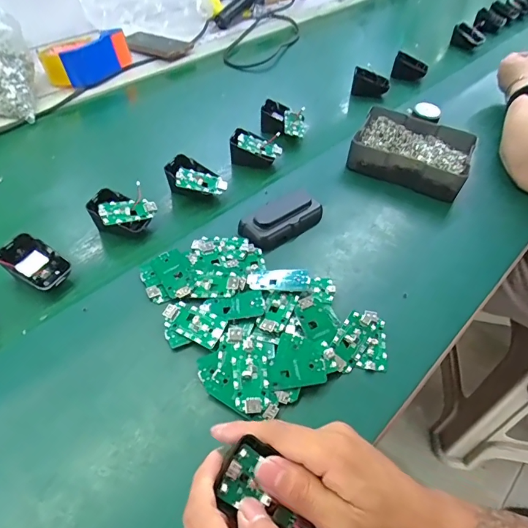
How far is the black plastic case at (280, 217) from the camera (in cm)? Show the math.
Edge pixels: (248, 240), (315, 200)
Actual span ~ 9.5 cm
Span in the image = sqrt((315 - 248)**2 + (240 - 200)**2) = 78 px
Focal length ~ 400 px
Depth = focal length * actual span / span in the image = 400 * 9.5 / 78 = 48.7 cm
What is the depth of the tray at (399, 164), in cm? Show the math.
Edge pixels: (355, 133), (469, 171)
Actual span ~ 17.3 cm
Span in the image = sqrt((469 - 355)**2 + (171 - 133)**2) = 120 px
Depth = focal length * actual span / span in the image = 400 * 17.3 / 120 = 57.7 cm
